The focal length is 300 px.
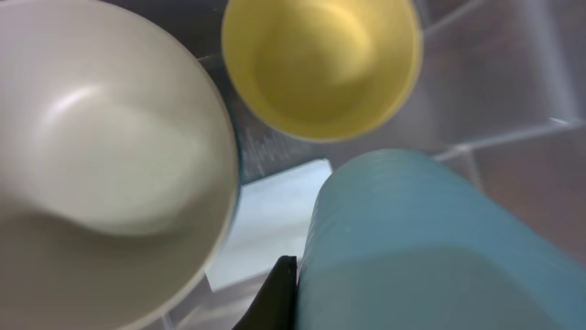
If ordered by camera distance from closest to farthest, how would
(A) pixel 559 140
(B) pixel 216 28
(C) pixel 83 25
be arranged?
(C) pixel 83 25 < (B) pixel 216 28 < (A) pixel 559 140

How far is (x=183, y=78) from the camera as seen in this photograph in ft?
0.560

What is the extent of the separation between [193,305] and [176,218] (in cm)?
8.7

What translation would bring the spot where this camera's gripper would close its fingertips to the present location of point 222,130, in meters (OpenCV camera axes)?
(-0.038, -0.052, 0.064)

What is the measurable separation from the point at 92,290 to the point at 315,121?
0.181 metres

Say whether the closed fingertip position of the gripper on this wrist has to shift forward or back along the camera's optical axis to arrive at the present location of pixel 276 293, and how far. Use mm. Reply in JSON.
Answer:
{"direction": "back", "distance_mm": 27}

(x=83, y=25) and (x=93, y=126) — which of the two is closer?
(x=83, y=25)

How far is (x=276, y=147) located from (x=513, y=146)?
0.687ft

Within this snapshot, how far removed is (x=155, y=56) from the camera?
0.176m

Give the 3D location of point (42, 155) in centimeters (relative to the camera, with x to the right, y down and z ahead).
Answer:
(-17.1, -0.7, 19.9)

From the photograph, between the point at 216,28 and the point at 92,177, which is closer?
the point at 92,177

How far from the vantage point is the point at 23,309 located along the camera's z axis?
14.8cm

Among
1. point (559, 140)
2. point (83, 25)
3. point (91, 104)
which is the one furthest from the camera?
point (559, 140)

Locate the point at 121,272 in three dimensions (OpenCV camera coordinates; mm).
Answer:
(-106, 65, 180)

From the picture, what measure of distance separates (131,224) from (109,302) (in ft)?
0.189

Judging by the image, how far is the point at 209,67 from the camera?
242mm

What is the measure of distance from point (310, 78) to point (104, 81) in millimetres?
148

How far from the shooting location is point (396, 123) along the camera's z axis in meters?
0.252

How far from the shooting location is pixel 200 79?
0.493ft

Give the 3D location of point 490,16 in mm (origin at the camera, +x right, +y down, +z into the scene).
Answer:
(172, -132, 260)

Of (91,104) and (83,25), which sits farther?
(91,104)

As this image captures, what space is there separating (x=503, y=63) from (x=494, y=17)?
0.041 m

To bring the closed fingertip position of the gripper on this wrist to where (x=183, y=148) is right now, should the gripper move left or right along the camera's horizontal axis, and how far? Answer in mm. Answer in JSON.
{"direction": "left", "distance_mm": 79}

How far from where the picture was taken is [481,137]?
0.259 meters

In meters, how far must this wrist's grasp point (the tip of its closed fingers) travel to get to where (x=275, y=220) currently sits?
0.150

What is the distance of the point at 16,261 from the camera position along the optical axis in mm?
164

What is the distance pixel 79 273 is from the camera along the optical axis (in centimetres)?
17.3
